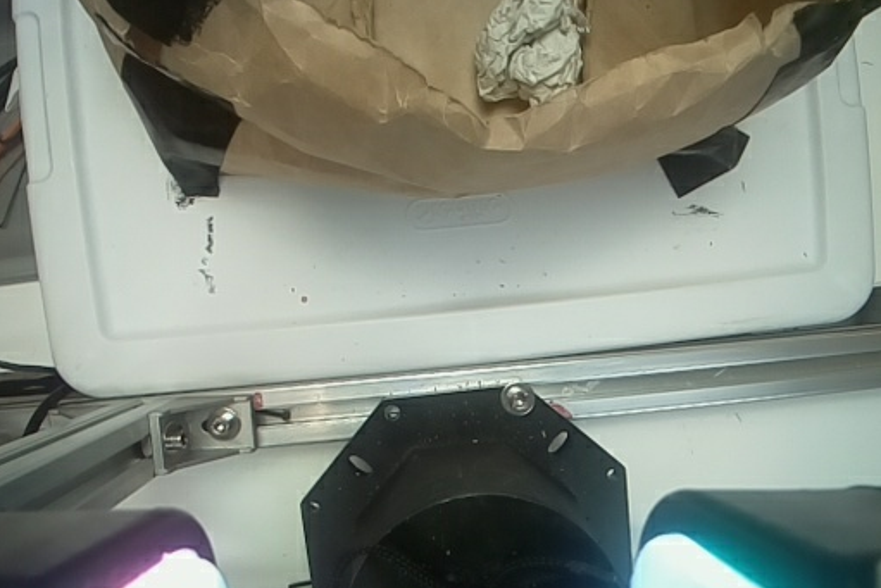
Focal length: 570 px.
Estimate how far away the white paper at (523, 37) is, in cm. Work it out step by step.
Physical size ≈ 4.6 cm
Opposite edges: (478, 37), (581, 37)
Apparent size = 581 - 478 = 103 px
Depth = focal length * physical size / apparent size = 570 * 4.6 / 103 = 25.5 cm
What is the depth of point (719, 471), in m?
0.290
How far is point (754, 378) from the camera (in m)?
0.286
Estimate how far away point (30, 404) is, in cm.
33.1
